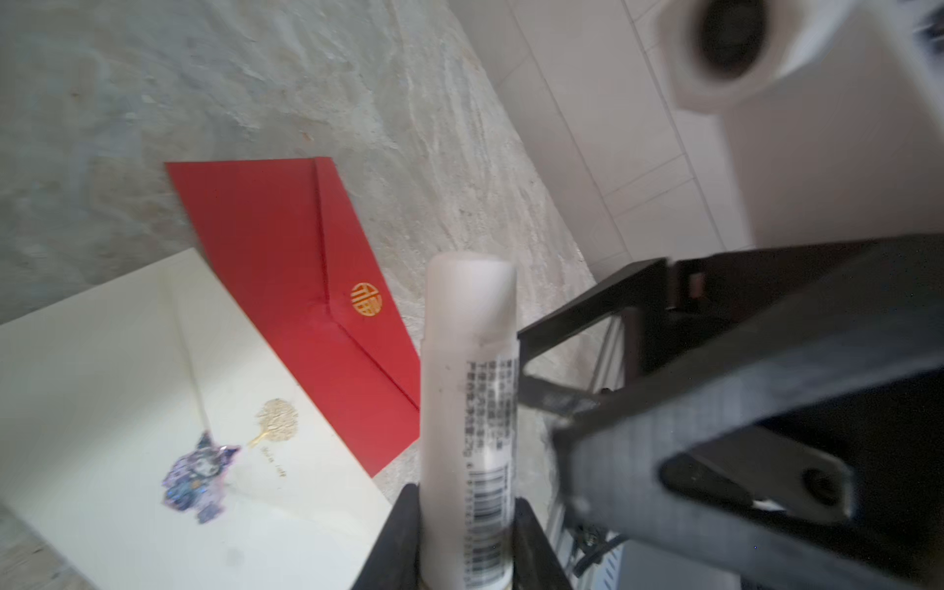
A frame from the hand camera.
Query: is the red envelope at (273, 218) over 200 mm wide
(yes/no)
Result: no
Query: Based on this photo, what's the distance between the cream envelope at (109, 404) and the purple sticker at (194, 478), in millimetres? Tell me briefly.
Result: Estimated: 51 mm.
Query: From where this photo was taken, how far away is the cream envelope at (109, 404), in millimetres? Tell me briefly.
Result: Somewhere near 155 mm.
Query: Of the purple sticker and the red envelope at (273, 218), which sits deeper in the scene? Answer in a sentence.
Result: The red envelope is farther.
